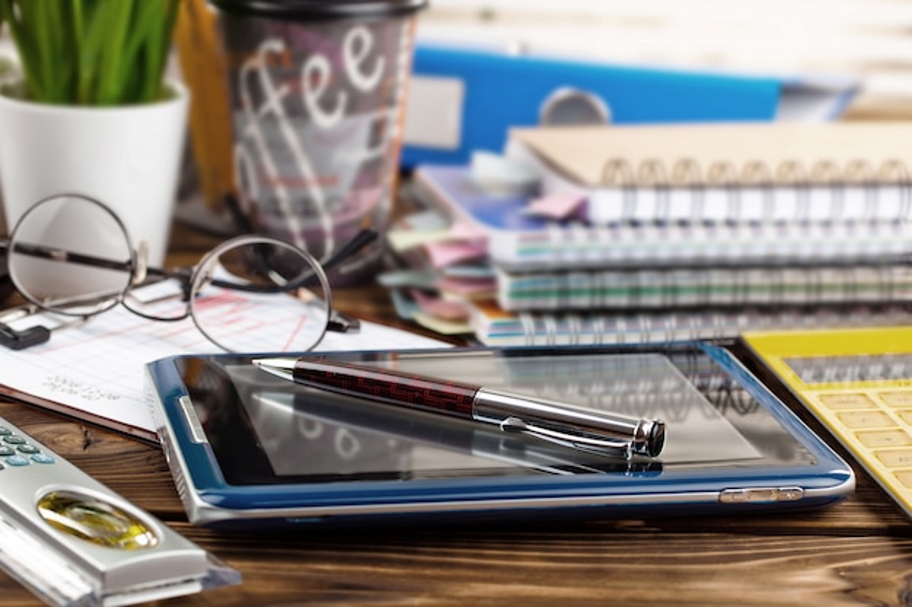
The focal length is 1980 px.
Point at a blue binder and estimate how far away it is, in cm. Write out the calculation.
Position in the image: (568, 95)
Edge pixels: (407, 108), (852, 86)
Apparent span = sqrt((852 - 407)**2 + (108 - 86)**2) = 446 px
Real span ~ 22.7 cm
Distance from the camera = focal length * real span / apparent span = 1980 * 22.7 / 446 = 100.8 cm
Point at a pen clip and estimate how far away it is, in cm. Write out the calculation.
Position in the image: (568, 438)
Edge pixels: (500, 422), (633, 451)
Apparent span = sqrt((633 - 500)**2 + (451 - 422)**2) = 136 px
Real span ~ 4.2 cm
Distance from the camera = focal length * real span / apparent span = 1980 * 4.2 / 136 = 61.1 cm
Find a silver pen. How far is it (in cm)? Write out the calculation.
Position in the image: (478, 406)
Edge pixels: (257, 360), (662, 441)
Apparent span = sqrt((662 - 257)**2 + (441 - 360)**2) = 413 px
Real span ~ 13.2 cm
Distance from the camera = focal length * real span / apparent span = 1980 * 13.2 / 413 = 63.3 cm
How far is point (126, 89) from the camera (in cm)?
80.6
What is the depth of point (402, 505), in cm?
58.0
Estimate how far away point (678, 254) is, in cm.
79.2
